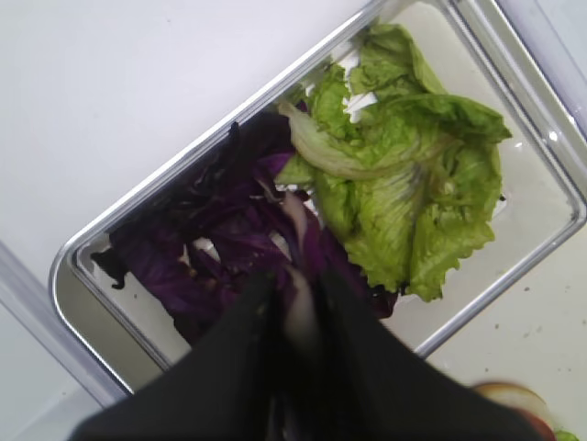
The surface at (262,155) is twenty-three millimetres above the table.
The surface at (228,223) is sixteen millimetres above the table.
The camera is two hundred thirty-two millimetres above the table.
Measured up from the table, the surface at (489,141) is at thirty-four millimetres.
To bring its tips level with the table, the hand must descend one hundred fifteen millimetres.
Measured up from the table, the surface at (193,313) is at twenty-five millimetres.
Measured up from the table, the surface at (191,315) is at twenty-five millimetres.
